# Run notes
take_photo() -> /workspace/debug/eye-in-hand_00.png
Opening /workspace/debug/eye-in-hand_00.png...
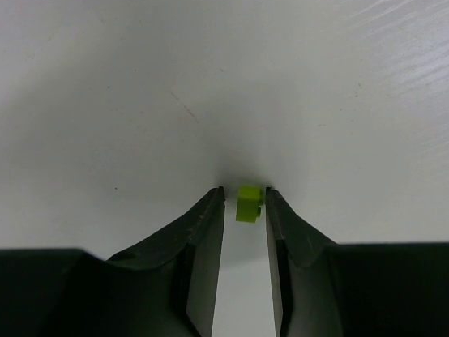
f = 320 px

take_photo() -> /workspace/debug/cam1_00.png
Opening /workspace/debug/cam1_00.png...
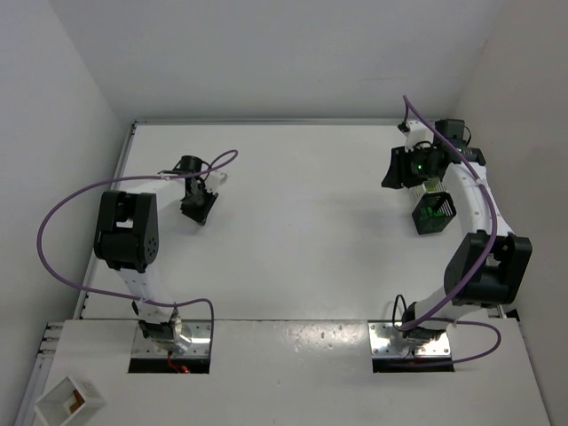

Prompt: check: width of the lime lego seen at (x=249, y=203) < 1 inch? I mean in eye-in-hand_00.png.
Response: yes

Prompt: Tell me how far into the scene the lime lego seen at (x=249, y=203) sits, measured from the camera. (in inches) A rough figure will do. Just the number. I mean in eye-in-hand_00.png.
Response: 6

